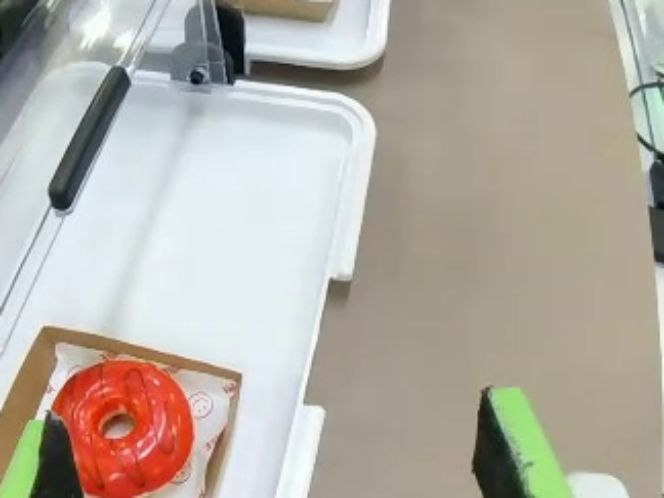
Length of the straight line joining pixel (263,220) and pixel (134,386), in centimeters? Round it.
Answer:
18 centimeters.
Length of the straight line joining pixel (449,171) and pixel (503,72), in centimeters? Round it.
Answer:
14 centimeters.
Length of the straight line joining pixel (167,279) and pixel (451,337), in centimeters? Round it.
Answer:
21 centimeters.
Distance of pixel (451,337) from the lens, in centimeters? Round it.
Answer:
53 centimeters.
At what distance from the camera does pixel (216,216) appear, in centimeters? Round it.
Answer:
57 centimeters.
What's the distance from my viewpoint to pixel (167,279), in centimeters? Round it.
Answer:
53 centimeters.
